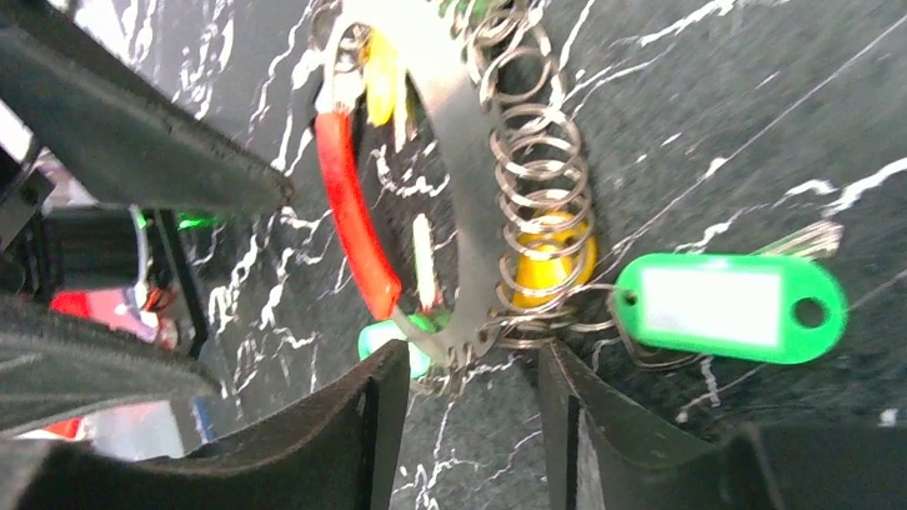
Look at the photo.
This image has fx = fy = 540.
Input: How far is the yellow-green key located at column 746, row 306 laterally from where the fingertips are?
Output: Maybe 59 mm to the right.
